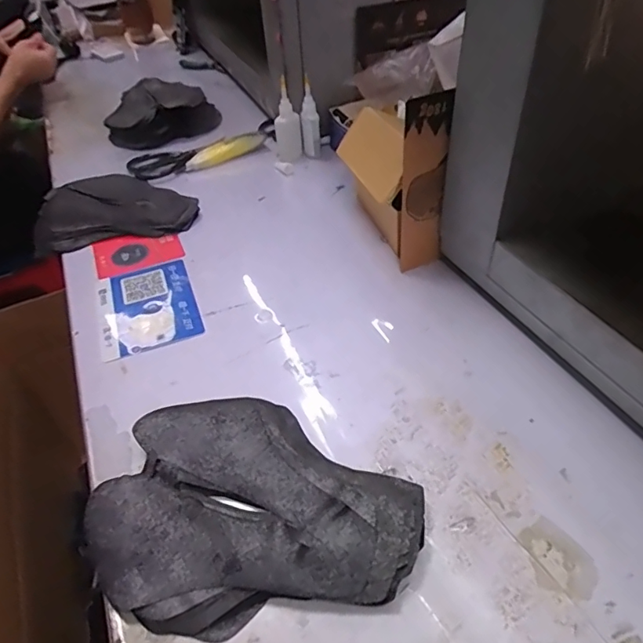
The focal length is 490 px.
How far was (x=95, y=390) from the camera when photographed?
0.525 meters

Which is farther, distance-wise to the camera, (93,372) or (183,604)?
(93,372)

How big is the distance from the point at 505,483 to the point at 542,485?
0.030 meters

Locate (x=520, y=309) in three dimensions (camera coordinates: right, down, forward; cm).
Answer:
(21.3, -1.3, 53.1)

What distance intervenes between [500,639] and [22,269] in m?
1.365

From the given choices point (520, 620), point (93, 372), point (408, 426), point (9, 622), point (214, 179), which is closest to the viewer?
point (520, 620)

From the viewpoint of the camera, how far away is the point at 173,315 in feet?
2.011

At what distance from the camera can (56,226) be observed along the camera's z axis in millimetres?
755

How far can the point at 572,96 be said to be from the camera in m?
0.434

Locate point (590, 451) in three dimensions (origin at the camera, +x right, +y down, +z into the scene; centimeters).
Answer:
(24.3, 11.7, 44.8)

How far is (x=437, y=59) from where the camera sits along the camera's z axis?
0.551 metres

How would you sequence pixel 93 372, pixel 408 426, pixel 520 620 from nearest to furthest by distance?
pixel 520 620 < pixel 408 426 < pixel 93 372

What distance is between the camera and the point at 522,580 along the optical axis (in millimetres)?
374

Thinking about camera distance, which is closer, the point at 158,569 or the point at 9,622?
the point at 158,569

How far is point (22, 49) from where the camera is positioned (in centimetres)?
119.3

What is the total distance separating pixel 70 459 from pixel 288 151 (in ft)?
2.615

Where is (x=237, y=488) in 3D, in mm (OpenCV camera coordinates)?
(-73, 145, 431)

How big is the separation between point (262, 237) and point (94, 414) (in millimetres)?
346

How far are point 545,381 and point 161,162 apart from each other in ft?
2.422

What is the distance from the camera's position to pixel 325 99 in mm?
853

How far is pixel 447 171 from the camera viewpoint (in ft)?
1.890

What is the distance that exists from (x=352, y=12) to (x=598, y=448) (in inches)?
28.68

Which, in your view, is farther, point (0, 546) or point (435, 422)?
point (0, 546)
